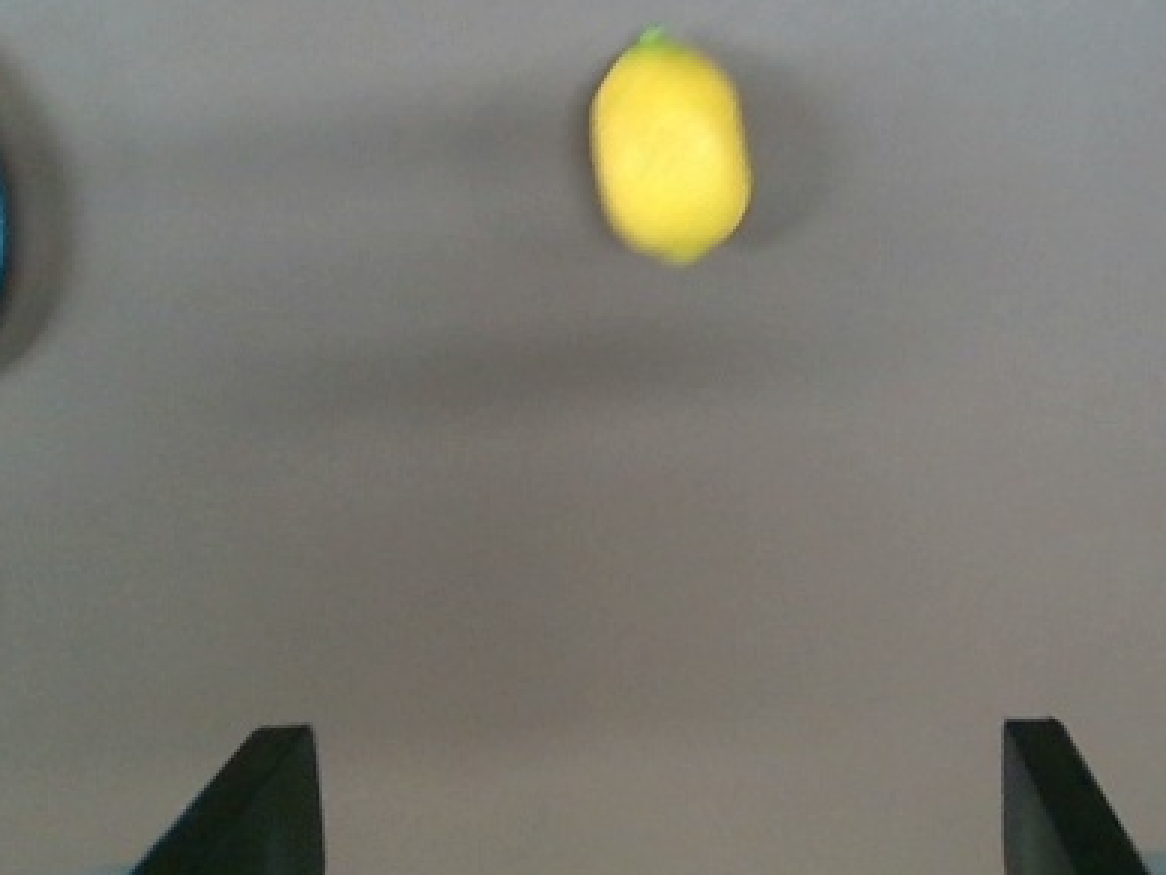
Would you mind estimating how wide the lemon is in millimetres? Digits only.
61

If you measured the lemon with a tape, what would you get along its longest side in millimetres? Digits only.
96

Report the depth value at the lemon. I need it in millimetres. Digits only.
450

